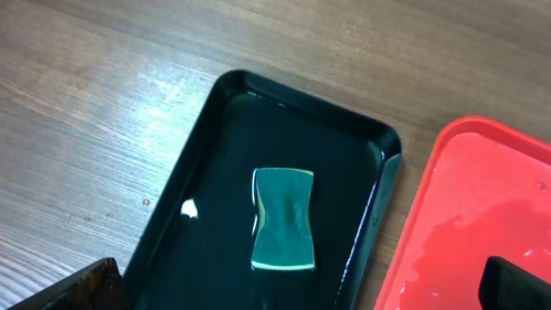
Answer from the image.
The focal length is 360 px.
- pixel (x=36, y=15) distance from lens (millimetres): 408
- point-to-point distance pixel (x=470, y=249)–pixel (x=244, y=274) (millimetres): 221
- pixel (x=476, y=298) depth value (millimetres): 328
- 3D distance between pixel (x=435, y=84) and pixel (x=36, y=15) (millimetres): 444
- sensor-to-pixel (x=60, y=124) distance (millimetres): 379
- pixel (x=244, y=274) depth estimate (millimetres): 338
